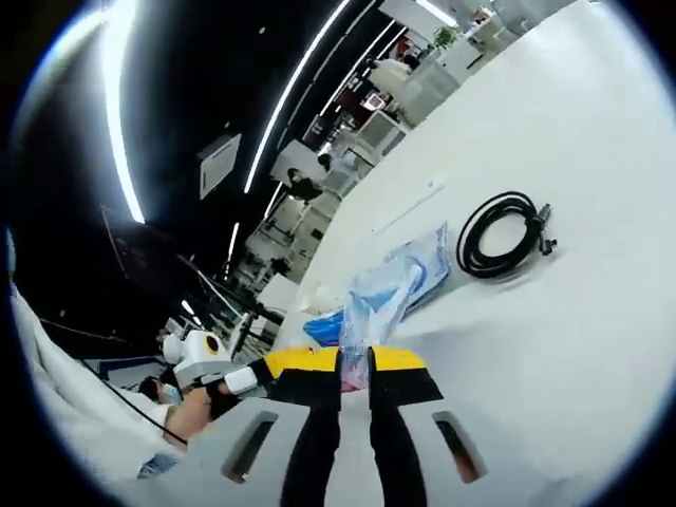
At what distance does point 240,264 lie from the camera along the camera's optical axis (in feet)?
17.495

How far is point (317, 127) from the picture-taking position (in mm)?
3339

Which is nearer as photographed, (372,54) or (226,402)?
(226,402)

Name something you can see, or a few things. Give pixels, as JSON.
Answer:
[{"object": "white bench", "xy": [571, 349]}, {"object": "crinkly blue packet", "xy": [364, 317]}, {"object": "coiled black cable", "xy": [498, 235]}]

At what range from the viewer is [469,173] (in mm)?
328

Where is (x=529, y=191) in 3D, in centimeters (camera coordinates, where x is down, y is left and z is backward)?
(-6.3, -20.9, -19.4)

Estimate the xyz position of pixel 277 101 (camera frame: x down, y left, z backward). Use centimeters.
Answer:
(-274.6, 140.8, -345.5)

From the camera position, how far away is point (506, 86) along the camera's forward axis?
0.333m

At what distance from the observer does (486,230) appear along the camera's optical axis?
0.236 metres

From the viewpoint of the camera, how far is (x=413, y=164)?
0.605 metres

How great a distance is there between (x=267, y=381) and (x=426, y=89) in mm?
1655

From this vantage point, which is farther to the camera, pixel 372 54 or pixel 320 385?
pixel 372 54

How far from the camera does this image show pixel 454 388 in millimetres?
154

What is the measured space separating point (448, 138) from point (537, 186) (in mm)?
362

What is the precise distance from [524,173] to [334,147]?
3685mm

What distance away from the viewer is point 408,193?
1.684 ft

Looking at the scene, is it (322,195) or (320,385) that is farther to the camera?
(322,195)

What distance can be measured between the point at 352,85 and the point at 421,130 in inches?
111.80
